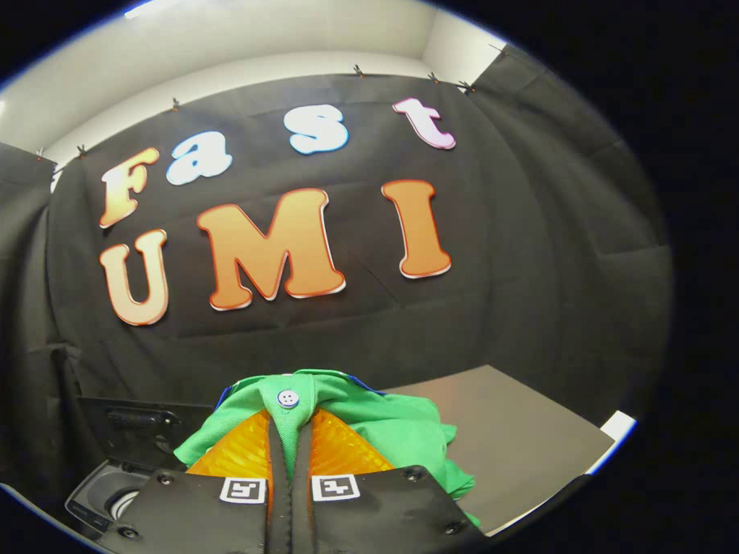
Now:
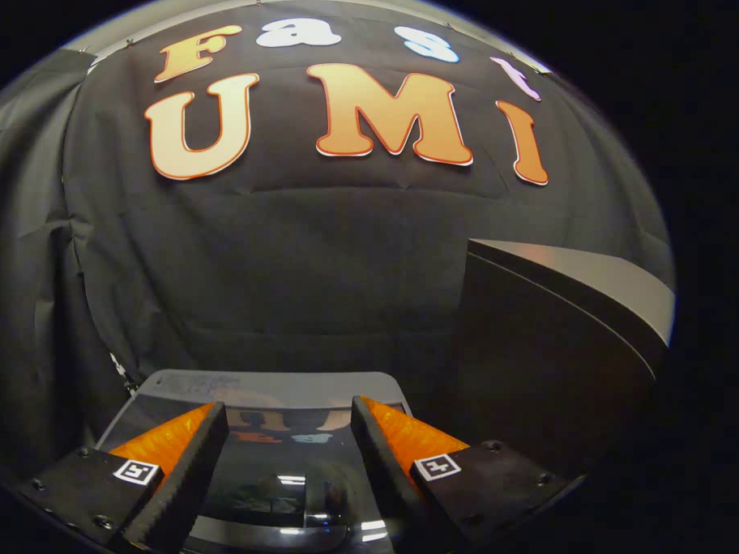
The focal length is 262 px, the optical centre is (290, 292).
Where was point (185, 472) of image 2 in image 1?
on the gripper
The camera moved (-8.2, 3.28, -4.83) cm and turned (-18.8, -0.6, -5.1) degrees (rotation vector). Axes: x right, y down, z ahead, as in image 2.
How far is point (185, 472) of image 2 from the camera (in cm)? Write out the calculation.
In image 1: it moves with the camera, so can't triangulate
Depth by eye ~ 6.9 cm
